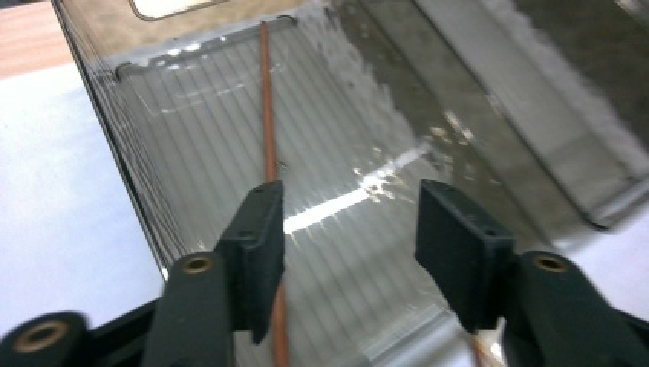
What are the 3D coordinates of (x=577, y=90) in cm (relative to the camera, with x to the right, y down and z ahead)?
(21.6, -7.9, 28.1)

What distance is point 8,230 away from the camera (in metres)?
0.20

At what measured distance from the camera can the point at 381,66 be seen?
22.8cm

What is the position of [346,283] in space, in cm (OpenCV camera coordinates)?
(1.4, 6.2, 20.6)

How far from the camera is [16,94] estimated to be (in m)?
0.23

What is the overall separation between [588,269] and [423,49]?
0.19m

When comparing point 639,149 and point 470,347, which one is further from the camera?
point 639,149

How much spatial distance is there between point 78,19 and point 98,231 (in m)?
0.13

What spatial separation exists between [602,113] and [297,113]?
0.25 metres

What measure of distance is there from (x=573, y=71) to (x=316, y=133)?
0.23m

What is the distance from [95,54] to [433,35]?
0.21 m

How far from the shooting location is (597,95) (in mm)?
268

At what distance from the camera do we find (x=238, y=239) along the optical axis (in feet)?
0.24

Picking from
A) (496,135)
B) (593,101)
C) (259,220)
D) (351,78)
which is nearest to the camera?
(259,220)

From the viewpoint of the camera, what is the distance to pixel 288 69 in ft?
0.87

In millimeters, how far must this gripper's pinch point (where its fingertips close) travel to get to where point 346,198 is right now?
114

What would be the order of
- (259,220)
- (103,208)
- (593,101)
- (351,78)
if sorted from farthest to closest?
(593,101) → (351,78) → (103,208) → (259,220)

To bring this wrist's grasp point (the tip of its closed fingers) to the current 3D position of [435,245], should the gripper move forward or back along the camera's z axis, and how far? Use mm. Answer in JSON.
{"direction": "back", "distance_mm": 22}

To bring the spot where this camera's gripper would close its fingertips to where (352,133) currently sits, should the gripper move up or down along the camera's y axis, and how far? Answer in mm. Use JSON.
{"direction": "up", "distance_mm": 45}

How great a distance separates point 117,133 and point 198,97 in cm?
9.7

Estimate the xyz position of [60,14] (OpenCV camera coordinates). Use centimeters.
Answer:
(-14.1, -9.1, 17.7)

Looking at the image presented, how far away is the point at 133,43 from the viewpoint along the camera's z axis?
0.791ft

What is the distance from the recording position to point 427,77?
215 mm

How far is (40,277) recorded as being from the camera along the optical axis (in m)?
0.19

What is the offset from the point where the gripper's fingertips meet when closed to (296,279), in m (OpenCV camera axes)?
(-0.027, 0.051, 0.089)

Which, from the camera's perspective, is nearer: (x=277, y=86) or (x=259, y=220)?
(x=259, y=220)

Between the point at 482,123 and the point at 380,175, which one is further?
the point at 380,175
